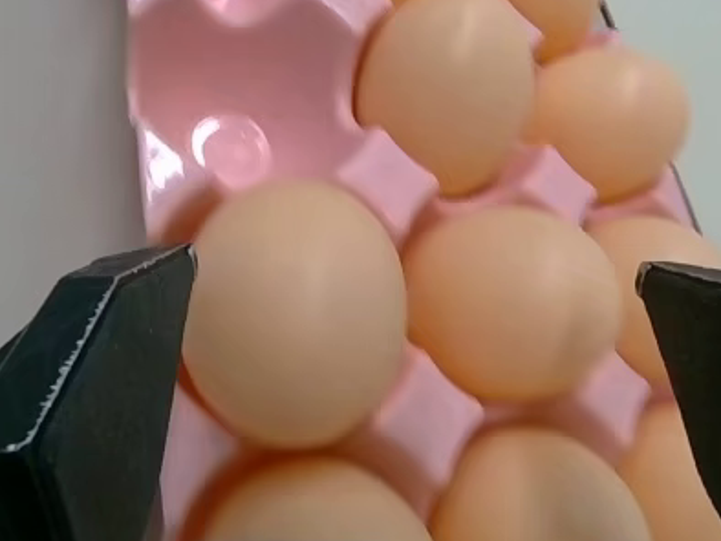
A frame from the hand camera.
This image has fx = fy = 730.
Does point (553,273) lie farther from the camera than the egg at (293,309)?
Yes
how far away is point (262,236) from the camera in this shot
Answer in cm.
About 12 centimeters
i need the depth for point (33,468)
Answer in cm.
About 6 centimeters
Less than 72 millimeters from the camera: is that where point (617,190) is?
No
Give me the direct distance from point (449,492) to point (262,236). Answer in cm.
About 6 centimeters
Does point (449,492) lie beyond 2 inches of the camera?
Yes
